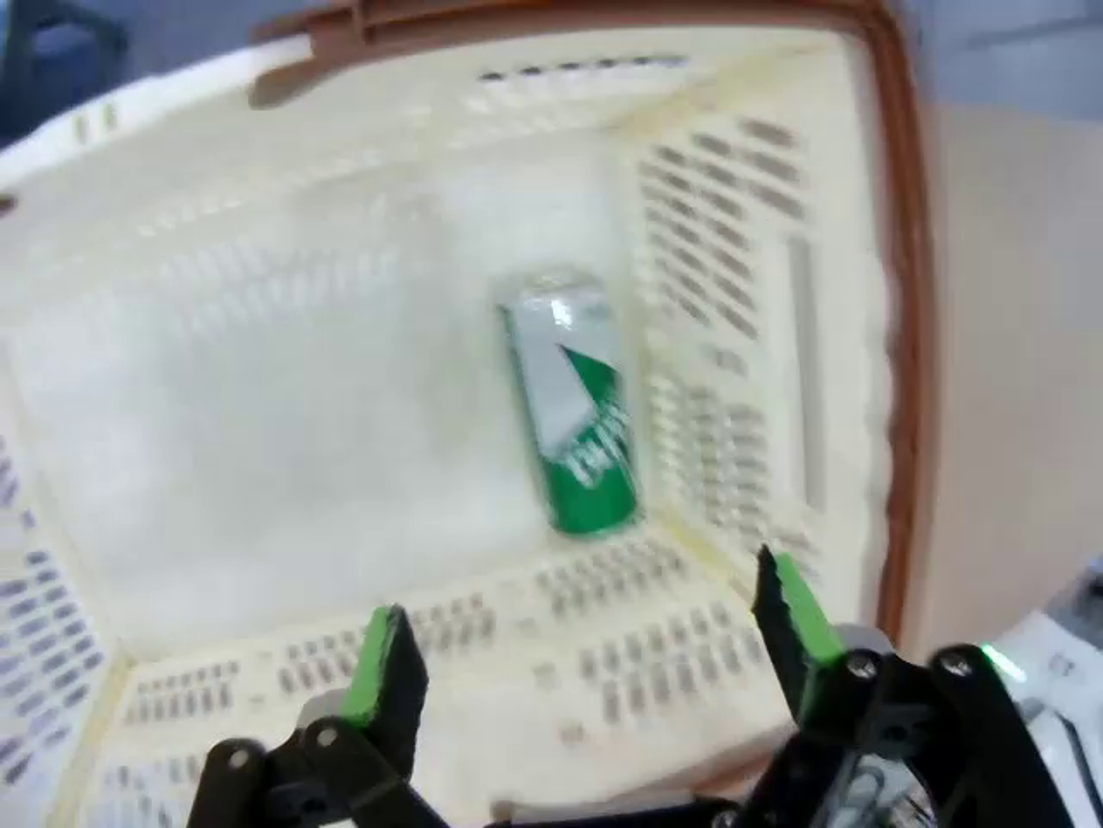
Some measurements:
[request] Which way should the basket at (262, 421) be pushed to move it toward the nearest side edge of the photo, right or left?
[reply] left
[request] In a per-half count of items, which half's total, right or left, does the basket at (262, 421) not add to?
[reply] right
